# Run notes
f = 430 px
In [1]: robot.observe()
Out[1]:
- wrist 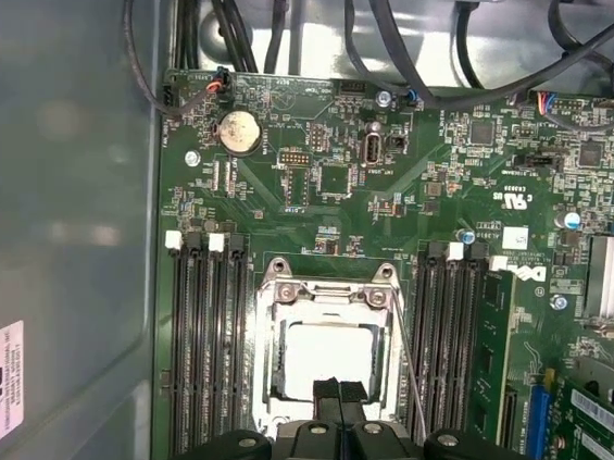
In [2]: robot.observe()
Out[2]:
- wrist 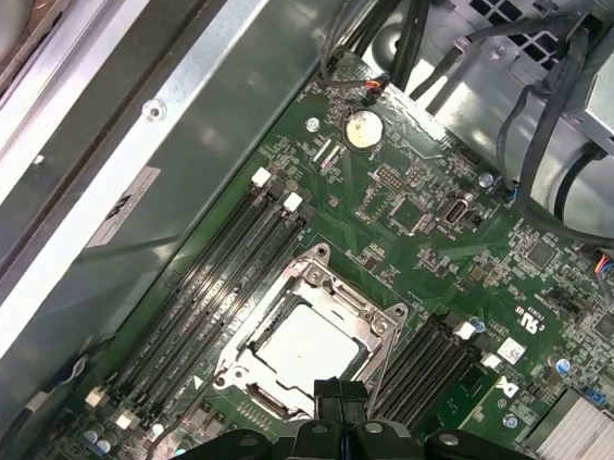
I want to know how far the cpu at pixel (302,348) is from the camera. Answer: Somewhere near 23.9 cm.
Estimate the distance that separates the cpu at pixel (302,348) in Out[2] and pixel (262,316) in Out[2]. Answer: Just about 2.9 cm.
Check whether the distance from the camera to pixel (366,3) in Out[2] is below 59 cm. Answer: Yep
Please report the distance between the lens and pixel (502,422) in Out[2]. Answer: It's roughly 25.1 cm from the lens.
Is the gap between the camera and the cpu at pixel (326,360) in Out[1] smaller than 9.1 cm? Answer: Nope
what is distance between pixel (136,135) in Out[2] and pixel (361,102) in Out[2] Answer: Roughly 17.0 cm.
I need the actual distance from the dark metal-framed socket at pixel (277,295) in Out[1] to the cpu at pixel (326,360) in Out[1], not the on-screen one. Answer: I get 4.2 cm.
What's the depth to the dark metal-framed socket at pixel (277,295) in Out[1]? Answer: The camera is 22.1 cm from the dark metal-framed socket at pixel (277,295) in Out[1].
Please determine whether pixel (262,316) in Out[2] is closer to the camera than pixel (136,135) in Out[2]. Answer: Nope
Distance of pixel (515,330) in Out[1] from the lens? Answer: It's 22.9 cm away.
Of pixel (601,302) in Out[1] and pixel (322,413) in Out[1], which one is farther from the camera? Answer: It's pixel (601,302) in Out[1].
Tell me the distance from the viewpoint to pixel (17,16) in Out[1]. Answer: Roughly 11.0 cm.
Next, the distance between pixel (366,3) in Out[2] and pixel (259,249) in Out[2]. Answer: Roughly 15.5 cm in a straight line.
